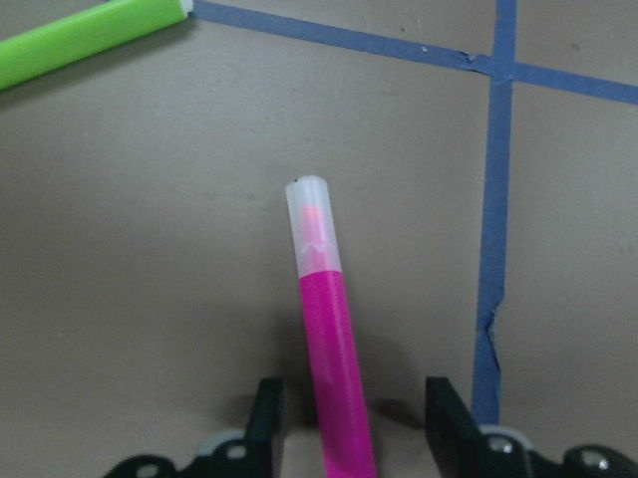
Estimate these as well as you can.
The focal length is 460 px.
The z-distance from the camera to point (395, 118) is 0.19 m.
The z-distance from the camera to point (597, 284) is 0.18 m.
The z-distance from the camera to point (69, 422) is 0.15 m.
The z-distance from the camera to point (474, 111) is 0.20 m.
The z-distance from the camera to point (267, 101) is 0.19 m.
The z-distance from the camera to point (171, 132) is 0.18 m.
